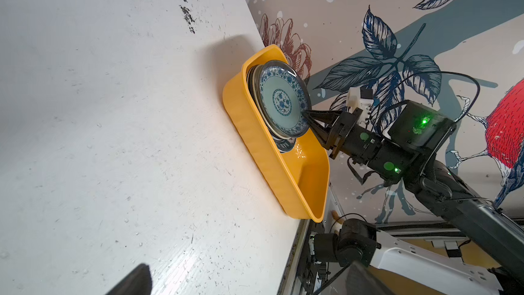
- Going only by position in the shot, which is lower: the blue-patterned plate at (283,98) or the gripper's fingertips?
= the gripper's fingertips
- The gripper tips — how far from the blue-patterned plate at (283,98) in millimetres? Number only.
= 383
